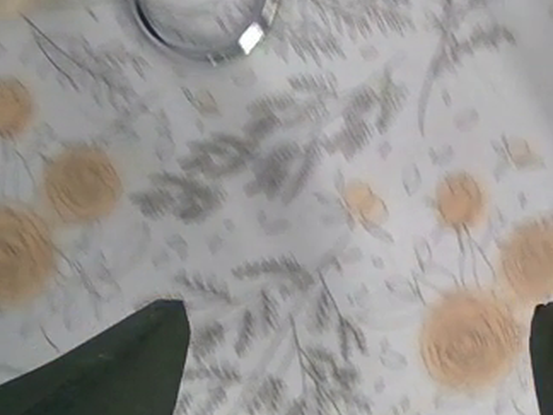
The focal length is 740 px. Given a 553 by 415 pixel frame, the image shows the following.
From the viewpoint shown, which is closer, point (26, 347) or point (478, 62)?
point (478, 62)

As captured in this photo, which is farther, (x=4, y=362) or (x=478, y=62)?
(x=4, y=362)

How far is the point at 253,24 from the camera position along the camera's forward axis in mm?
276

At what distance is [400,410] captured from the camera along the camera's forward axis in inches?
11.20

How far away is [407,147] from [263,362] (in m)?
0.100

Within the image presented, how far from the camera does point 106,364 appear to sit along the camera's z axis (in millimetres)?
108

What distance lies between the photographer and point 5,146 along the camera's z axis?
0.942 ft

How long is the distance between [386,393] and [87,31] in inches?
6.99

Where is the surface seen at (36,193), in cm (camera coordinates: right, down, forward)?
(-8.9, -0.5, 28.8)

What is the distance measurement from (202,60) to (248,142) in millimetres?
35

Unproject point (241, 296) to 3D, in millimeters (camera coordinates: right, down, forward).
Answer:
(-13, 34, 285)

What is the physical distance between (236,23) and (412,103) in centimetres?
7.2

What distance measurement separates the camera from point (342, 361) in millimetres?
284

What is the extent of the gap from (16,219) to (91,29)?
3.00 inches

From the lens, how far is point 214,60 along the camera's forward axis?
27.8cm

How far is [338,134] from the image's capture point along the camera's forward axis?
10.91 inches

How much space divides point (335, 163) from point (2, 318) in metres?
0.140

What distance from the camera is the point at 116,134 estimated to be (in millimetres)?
284

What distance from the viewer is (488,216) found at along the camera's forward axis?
0.275 metres

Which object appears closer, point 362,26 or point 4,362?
point 362,26

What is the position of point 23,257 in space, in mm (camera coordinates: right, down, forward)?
(-94, 19, 290)
